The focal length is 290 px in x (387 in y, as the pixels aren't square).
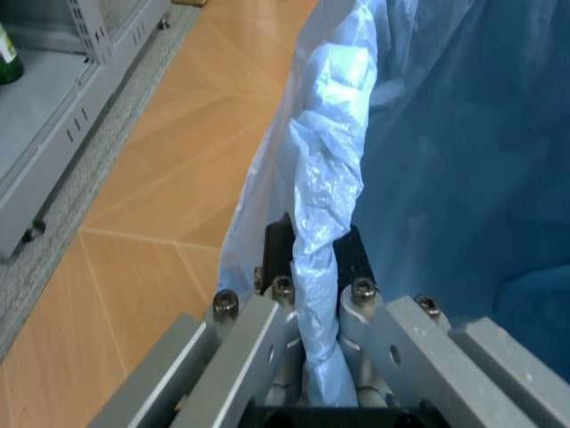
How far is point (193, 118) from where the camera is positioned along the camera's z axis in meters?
0.77

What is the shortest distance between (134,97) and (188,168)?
293 mm

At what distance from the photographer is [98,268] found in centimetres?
53.0

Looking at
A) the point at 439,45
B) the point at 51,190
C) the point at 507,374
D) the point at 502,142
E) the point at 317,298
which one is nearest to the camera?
the point at 507,374

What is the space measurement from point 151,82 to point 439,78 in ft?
2.82

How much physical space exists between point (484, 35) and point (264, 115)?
0.66 meters

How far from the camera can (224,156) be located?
0.70 metres

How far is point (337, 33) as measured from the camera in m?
0.11

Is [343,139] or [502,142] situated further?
[502,142]

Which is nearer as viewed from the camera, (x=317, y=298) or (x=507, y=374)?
(x=507, y=374)

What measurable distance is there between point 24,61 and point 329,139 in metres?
0.91

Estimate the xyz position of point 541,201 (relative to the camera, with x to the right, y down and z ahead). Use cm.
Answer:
(17.3, -0.6, 18.8)

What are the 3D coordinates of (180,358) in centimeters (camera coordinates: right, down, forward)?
(-2.7, 2.8, 7.4)

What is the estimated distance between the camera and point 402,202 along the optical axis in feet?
0.78

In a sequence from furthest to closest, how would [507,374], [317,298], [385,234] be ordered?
1. [385,234]
2. [317,298]
3. [507,374]

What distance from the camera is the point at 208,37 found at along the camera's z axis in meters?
1.00

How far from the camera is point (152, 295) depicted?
0.51 m

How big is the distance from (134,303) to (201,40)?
2.457 feet

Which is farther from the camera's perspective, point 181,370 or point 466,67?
point 466,67

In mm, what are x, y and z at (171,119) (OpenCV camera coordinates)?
(-298, -190, 761)

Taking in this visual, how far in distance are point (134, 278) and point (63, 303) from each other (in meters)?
0.12

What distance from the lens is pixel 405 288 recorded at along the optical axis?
250mm

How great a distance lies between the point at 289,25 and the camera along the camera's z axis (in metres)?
1.07
